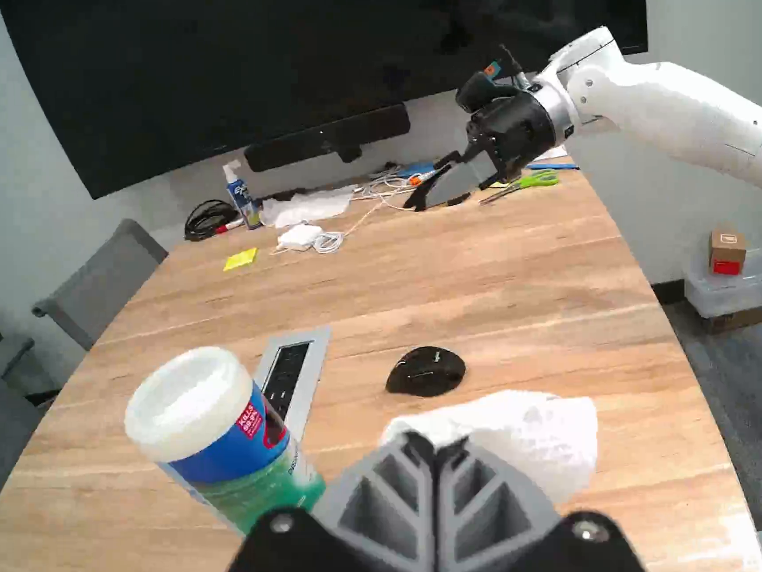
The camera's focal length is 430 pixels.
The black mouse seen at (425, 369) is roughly 6.5 centimetres across.
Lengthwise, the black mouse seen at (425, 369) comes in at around 9.2 centimetres.
